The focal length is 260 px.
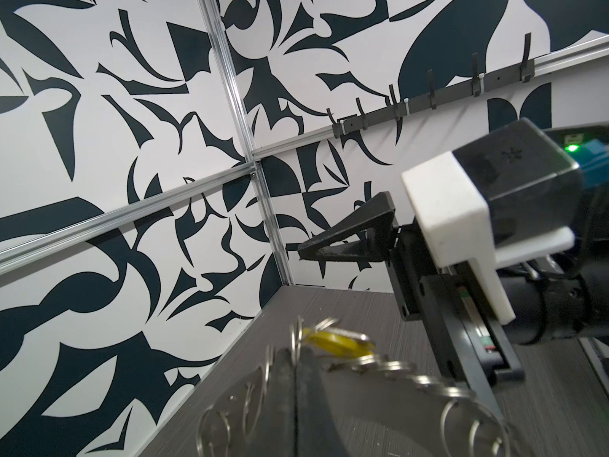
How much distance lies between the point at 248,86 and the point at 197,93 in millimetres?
164

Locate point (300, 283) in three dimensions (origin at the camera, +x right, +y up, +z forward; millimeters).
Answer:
(-17, -194, 980)

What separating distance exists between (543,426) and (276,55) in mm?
889

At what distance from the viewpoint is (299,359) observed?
0.086m

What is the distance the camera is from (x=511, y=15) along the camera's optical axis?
1.572ft

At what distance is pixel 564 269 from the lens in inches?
6.16

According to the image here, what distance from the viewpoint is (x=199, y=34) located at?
27.37 inches

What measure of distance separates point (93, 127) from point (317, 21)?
559 mm

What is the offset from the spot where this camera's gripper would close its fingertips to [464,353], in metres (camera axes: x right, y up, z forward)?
(0.081, -0.008, 0.031)

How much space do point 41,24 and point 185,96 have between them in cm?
28.1

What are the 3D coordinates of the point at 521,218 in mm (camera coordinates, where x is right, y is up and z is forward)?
(71, 3, 88)

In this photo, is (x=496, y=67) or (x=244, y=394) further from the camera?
(x=496, y=67)

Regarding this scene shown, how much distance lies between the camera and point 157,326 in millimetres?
571

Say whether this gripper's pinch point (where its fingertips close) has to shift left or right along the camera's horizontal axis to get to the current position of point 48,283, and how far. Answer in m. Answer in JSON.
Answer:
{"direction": "left", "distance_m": 0.432}

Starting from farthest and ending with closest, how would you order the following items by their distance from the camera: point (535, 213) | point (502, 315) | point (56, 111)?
point (56, 111) → point (502, 315) → point (535, 213)

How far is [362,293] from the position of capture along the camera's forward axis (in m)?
0.774

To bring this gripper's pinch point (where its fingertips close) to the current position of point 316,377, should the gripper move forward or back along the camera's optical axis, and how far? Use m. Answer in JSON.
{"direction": "back", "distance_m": 0.017}

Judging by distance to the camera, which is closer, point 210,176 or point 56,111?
point 56,111

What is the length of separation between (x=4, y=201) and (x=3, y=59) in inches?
8.31

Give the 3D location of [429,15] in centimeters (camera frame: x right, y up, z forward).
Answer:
(26.0, 41.6, 52.9)

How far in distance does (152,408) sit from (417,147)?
0.823m

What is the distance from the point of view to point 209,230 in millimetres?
710

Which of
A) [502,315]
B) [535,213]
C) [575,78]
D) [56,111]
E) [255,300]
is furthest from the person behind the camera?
[255,300]

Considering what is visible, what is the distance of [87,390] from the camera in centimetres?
45.8

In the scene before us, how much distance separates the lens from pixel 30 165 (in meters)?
0.398

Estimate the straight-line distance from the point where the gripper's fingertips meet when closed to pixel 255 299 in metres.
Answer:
0.789

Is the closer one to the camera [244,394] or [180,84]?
[244,394]
